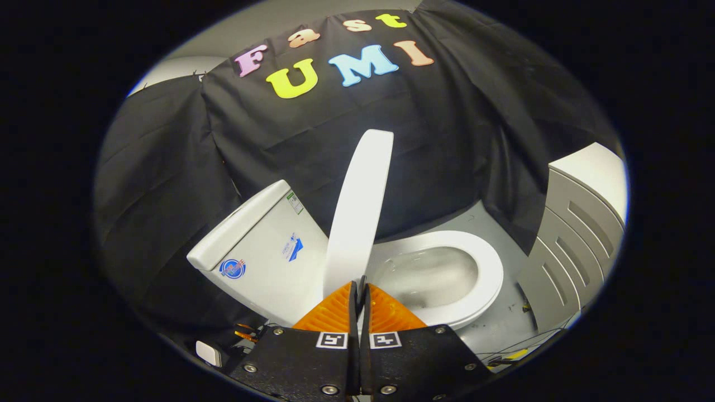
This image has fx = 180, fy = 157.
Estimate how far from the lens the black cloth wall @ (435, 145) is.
0.980 metres
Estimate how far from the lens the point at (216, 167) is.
0.813 metres
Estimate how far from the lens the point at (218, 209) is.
0.825 metres
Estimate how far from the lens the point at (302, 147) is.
0.942 metres
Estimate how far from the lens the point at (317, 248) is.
0.508 metres
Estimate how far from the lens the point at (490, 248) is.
0.354 metres
